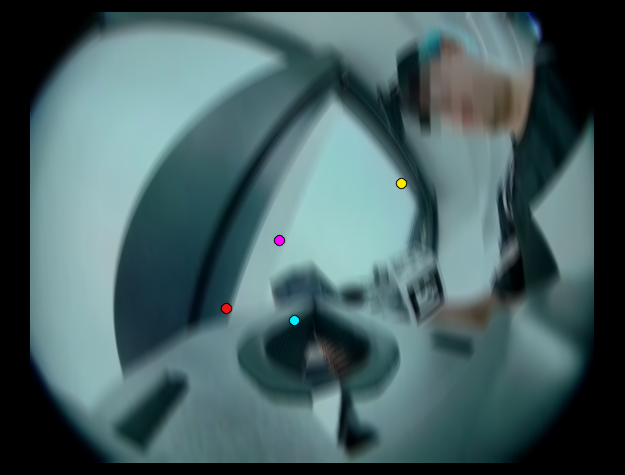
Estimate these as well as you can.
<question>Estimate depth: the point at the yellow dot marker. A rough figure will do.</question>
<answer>24 in</answer>
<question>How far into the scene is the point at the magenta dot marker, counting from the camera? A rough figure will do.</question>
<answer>13 in</answer>
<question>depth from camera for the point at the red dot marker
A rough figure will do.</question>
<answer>5 in</answer>
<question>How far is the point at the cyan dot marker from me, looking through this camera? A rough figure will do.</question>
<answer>3 in</answer>
